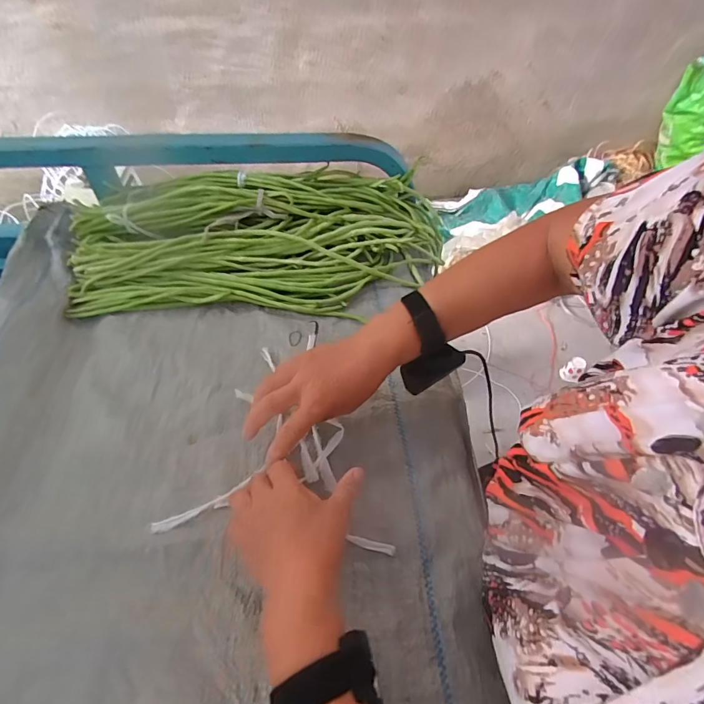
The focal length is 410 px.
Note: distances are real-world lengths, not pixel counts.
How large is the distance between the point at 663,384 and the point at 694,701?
0.138m

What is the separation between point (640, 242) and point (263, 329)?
0.423 metres

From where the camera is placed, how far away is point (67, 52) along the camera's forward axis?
5.041 ft

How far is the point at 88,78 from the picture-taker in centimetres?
162.0

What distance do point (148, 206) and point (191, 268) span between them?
12.0 centimetres

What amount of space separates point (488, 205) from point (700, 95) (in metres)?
0.962

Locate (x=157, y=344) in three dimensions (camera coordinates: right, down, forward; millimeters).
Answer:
(-261, -10, 547)

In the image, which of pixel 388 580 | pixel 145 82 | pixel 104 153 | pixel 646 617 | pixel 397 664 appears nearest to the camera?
pixel 646 617

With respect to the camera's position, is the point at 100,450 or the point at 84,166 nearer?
the point at 100,450

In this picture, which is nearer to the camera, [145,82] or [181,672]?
[181,672]

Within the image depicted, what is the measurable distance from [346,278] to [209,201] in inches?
9.52

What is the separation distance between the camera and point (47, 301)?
1.895 ft

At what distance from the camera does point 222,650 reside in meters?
0.335

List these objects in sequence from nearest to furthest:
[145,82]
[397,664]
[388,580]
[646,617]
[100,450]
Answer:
[646,617] → [397,664] → [388,580] → [100,450] → [145,82]

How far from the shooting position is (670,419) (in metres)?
0.199

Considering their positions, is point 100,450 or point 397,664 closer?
point 397,664

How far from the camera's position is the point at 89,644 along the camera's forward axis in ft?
1.125

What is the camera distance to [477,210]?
2.143 metres

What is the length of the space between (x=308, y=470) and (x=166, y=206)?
17.67 inches

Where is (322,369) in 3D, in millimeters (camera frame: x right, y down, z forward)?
(-29, 17, 405)

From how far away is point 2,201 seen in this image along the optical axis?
184.9 centimetres

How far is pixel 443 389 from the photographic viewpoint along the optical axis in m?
0.487

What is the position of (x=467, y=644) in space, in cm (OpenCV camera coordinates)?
(9.3, 23.6, 32.8)
